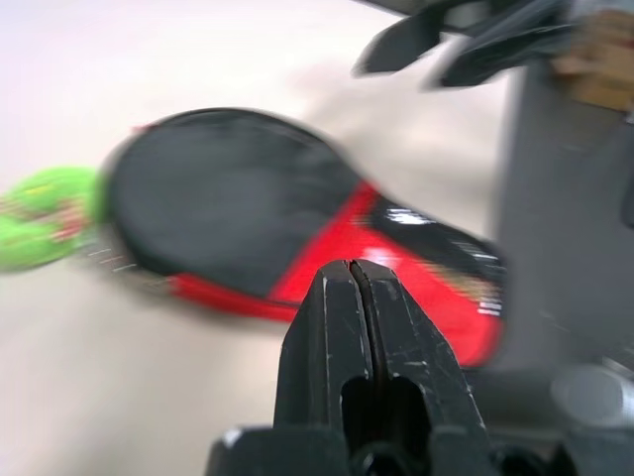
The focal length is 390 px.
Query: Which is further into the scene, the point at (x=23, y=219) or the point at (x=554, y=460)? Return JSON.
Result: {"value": "point at (x=23, y=219)"}
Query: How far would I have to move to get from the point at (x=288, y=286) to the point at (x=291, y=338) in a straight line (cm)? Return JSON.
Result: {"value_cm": 14.9}
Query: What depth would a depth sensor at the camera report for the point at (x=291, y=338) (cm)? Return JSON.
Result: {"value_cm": 7.4}
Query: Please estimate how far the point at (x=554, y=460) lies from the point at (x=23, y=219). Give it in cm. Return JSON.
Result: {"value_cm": 27.4}
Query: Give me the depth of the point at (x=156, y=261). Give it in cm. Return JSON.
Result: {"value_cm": 22.0}
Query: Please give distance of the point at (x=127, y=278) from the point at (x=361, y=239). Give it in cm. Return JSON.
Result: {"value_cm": 13.9}
